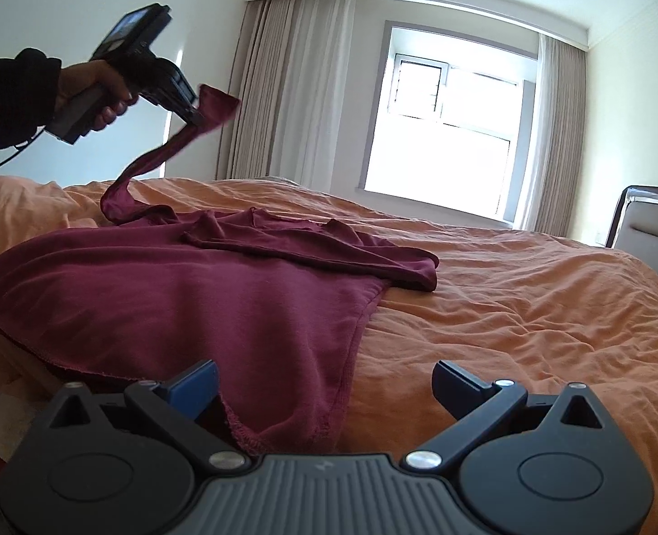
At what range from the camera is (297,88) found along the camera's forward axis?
8.918 feet

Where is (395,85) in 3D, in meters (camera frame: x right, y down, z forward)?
(0.705, -1.938, 3.143)

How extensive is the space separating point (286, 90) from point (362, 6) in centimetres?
115.8

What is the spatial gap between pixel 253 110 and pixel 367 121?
1051mm

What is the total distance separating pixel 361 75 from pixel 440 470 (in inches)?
124.88

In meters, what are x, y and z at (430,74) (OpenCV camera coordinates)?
(1.103, -2.114, 3.107)

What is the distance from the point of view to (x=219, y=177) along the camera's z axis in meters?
3.031

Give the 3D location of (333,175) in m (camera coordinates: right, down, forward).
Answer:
(0.043, -0.818, 2.914)

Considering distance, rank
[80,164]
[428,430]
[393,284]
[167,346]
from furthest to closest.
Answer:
[80,164] → [393,284] → [167,346] → [428,430]

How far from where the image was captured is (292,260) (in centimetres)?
37.6

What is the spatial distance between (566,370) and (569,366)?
10mm

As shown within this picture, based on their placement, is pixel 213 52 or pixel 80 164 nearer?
pixel 80 164

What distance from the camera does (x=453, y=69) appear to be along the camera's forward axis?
3016 mm

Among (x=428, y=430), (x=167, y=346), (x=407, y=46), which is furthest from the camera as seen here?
(x=407, y=46)

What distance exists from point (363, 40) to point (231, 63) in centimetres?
126.7

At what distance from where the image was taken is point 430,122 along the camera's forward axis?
317.9 cm

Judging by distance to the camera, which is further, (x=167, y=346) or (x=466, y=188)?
(x=466, y=188)

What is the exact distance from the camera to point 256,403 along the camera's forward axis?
0.522 feet

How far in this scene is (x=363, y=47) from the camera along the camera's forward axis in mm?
2591

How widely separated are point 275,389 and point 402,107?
3640 mm

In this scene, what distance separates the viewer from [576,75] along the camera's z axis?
204.1 cm

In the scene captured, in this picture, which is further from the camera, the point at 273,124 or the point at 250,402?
the point at 273,124

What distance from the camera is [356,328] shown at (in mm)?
231
